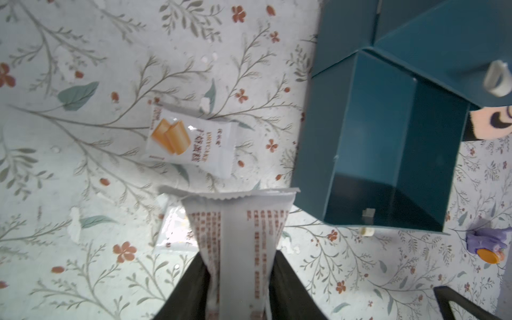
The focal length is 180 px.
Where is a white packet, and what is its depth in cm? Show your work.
Pixel: (185, 139)
Edge pixels: (148, 133), (234, 151)
Apparent span = √((234 − 148)² + (151 − 133)²) = 88 px
Real span ≈ 7.7 cm
Distance from the camera = focal length × real span / apparent span = 180 × 7.7 / 88 = 15.8 cm
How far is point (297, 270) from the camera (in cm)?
22.0
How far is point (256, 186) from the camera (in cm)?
20.1
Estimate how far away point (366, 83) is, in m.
0.230
